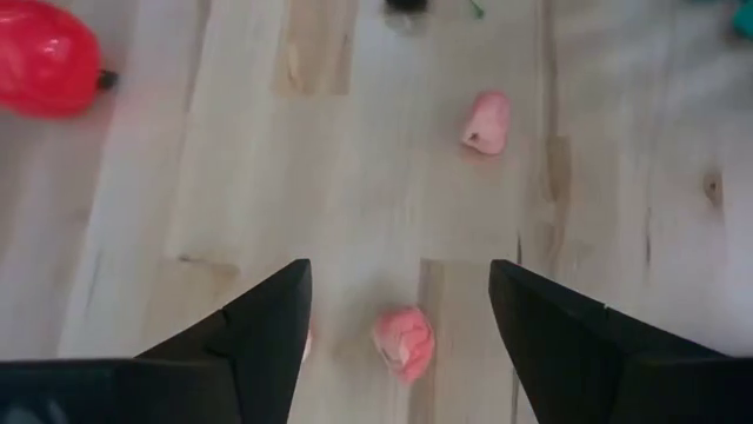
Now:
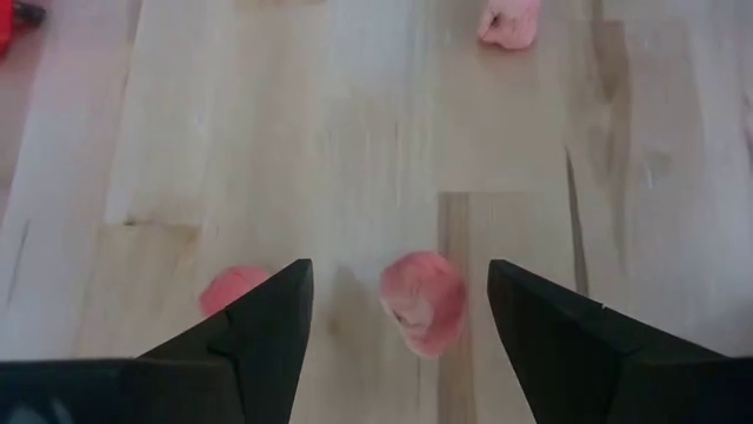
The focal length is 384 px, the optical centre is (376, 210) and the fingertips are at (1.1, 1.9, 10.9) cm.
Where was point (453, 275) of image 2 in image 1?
[425, 329]
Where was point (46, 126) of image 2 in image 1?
[117, 174]
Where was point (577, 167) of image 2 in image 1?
[524, 249]
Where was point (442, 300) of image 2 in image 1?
[416, 346]
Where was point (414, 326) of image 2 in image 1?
[395, 362]
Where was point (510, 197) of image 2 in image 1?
[473, 268]
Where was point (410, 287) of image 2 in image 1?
[394, 336]
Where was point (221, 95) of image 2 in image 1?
[260, 164]
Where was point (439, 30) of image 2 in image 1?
[433, 130]
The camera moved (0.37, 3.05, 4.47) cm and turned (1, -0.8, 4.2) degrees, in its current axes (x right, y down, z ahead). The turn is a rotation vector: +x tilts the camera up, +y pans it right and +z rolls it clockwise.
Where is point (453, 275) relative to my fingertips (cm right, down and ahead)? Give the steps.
In image 1: (425, 329)
Lens distortion: small
Without the rotation = (425, 329) rotated by (-1, 0.8, -4.2) degrees = (440, 332)
Parallax in y = 332 - 275 = 57 px
Pixels from centre = 332 - 210 = 122 px
Depth = (focal length × move down - pixels from centre × move ahead) / parallax = (384 × 3.05 - 122 × 4.47) / 57 = (1171.2 - 545.34) / 57 = 625.86 / 57 = 11.0 cm
Right of the camera = (x - centre x) × depth / focal length = (453 - 376) × 11.0 / 384 = 2.2 cm
Down from the camera = (y - centre y) × depth / focal length = (275 - 210) × 11.0 / 384 = 1.9 cm
From the fingertips = (right, down, depth) - fingertips = (2.2, 1.9, 11.0) - (1.1, 1.9, 10.9) = (1.1, 0.0, 0.1) cm
Would closing now pinch that exact spot? yes
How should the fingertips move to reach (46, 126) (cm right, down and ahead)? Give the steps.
In image 1: (117, 174)
Lens distortion: small
Without the rotation = (117, 174) rotated by (-1, 0.8, -4.2) degrees = (123, 200)
Parallax in x = 123 - 46 = 77 px
Pixels from centre = 123 - 376 = -253 px
Depth = (focal length × move right - pixels from centre × move ahead) / parallax = (384 × 0.37 - (-253) × 4.47) / 77 = (142.08 - (-1130.91)) / 77 = 1272.99 / 77 = 16.5 cm
Right of the camera ≈ -14.4 cm
Down from the camera ≈ -3.7 cm
From the fingertips = (right, down, depth) - fingertips = (-14.4, -3.7, 16.5) - (1.1, 1.9, 10.9) = (-15.5, -5.6, 5.6) cm
Would closing now pinch that exact spot? no
